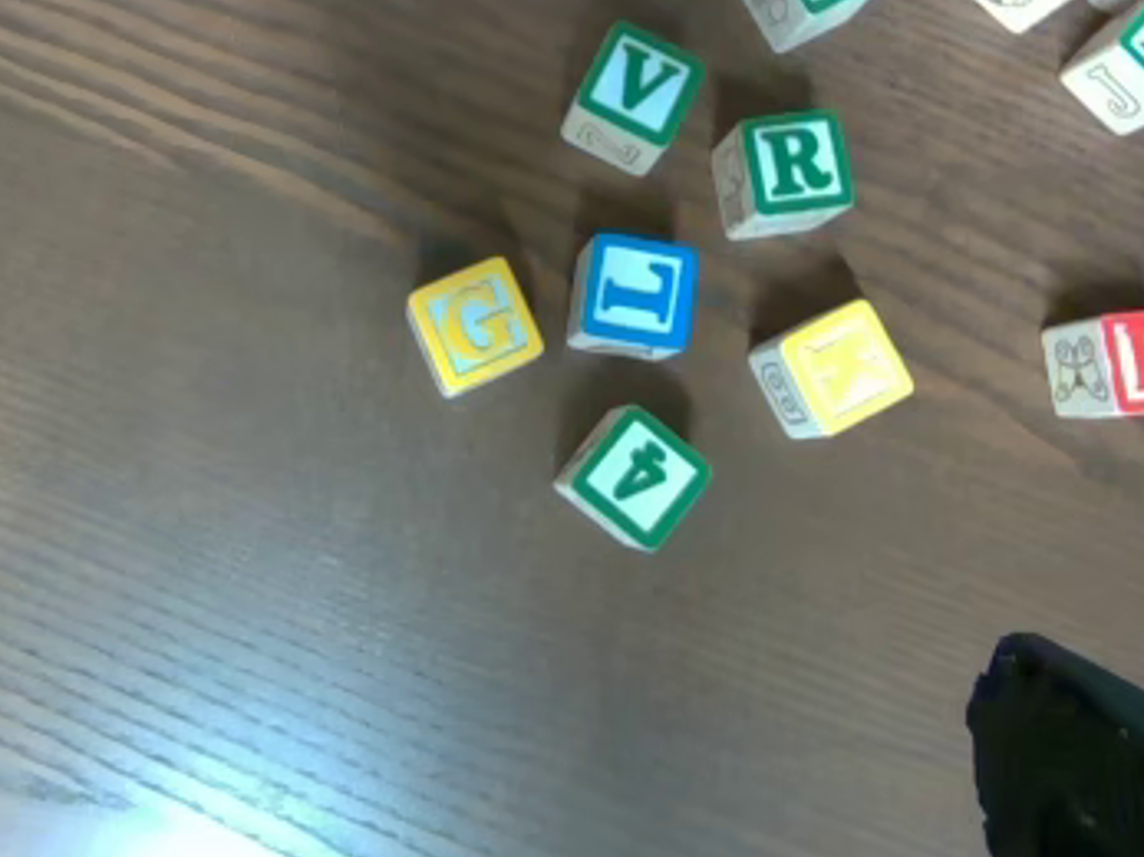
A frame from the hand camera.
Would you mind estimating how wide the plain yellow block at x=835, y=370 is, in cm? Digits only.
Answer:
4.0
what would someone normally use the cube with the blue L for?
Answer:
kids' play and learning letters
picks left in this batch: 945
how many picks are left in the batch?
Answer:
There are 945 picks left in the batch.
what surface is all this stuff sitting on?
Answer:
dark brown wood-grain surface
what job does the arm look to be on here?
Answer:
probably picking up or sorting small cubes
